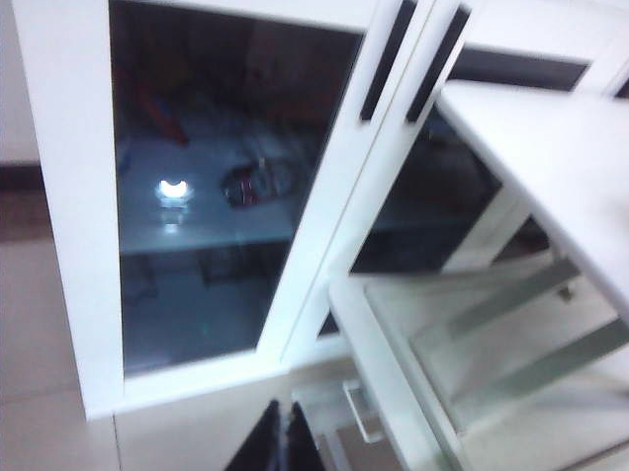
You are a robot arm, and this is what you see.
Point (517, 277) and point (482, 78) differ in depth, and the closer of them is point (482, 78).
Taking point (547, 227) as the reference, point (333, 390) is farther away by 66.0 cm.
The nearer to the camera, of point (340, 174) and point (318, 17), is point (318, 17).
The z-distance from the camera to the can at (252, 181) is 63.6 cm.
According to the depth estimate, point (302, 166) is 63.3 cm from the camera.
